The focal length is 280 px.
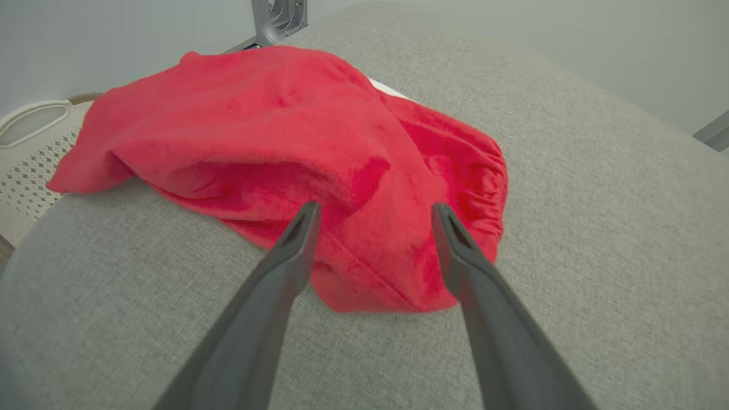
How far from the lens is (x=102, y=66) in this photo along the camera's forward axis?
1.459 feet

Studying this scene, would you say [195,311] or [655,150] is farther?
[655,150]

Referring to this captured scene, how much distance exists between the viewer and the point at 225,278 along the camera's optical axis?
0.139 metres

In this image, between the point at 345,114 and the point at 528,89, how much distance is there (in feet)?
0.729

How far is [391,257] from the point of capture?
11.8 centimetres

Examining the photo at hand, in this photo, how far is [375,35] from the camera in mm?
290

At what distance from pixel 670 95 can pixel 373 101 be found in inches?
27.48

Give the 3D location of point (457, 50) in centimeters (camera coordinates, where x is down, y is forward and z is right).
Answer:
(-15.2, 29.0, 9.7)

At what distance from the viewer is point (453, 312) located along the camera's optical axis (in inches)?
5.62

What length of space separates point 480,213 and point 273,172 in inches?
4.36

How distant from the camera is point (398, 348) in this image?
0.433 ft

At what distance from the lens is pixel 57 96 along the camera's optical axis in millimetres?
421

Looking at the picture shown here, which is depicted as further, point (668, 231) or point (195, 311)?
point (668, 231)

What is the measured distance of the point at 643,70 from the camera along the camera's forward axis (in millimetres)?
505

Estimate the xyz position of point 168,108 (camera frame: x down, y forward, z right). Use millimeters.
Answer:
(-49, 155, -112)

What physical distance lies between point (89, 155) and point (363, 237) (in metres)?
0.167

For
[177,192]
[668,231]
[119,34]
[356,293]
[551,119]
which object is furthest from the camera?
[119,34]

